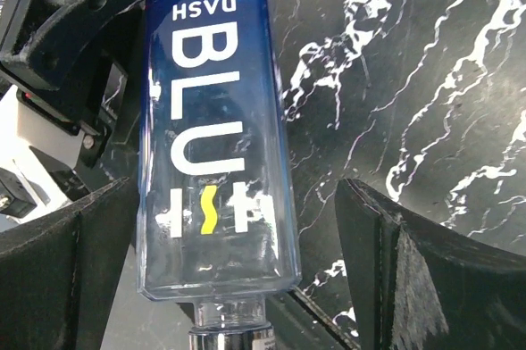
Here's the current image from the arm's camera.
**Question:** How far do the fingertips need to slide left or right to match up with the labelled bottle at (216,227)?
**Answer:** 0.3in left.

